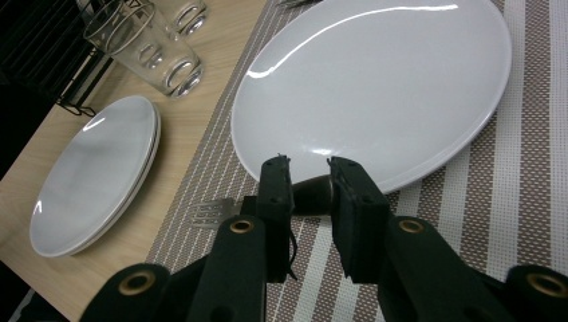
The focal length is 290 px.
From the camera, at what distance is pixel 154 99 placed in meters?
0.386

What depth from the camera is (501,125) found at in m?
0.164

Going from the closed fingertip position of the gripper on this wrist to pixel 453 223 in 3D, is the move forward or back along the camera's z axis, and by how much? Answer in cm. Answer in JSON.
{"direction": "forward", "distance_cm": 4.1}

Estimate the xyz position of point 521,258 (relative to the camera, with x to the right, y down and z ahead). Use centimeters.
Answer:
(11.0, 4.5, 13.4)

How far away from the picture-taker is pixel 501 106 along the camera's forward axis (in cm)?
16.9

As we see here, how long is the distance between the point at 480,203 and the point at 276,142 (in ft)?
0.458

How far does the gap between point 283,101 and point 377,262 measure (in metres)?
0.196

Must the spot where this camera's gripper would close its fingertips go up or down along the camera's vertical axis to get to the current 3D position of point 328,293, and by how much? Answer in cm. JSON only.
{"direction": "down", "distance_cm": 7.0}

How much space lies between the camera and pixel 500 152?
158mm

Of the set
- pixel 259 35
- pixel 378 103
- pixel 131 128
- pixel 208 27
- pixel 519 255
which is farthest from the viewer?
pixel 208 27

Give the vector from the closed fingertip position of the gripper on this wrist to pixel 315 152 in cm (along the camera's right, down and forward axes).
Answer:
(1.4, -1.3, 9.8)

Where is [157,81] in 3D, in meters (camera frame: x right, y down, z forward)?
(-0.143, -0.090, 0.329)

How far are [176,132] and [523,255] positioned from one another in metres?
0.309

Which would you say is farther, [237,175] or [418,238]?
[237,175]

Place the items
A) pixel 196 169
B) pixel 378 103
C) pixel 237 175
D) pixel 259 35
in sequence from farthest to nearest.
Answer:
pixel 259 35 > pixel 196 169 > pixel 237 175 > pixel 378 103

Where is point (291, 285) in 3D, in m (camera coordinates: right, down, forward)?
(0.005, 0.077, 0.180)

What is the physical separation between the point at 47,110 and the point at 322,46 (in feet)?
2.252

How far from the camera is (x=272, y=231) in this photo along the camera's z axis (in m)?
0.076

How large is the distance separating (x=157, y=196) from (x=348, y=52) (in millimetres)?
223

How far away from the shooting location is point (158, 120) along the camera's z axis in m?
0.319

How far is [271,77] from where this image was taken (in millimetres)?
271

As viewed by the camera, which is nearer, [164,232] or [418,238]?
[418,238]

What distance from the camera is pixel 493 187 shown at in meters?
0.152

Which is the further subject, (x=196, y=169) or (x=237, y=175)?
(x=196, y=169)

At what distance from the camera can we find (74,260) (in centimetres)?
30.4

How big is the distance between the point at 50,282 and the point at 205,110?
246mm

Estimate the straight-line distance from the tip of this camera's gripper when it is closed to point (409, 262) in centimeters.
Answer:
5.9
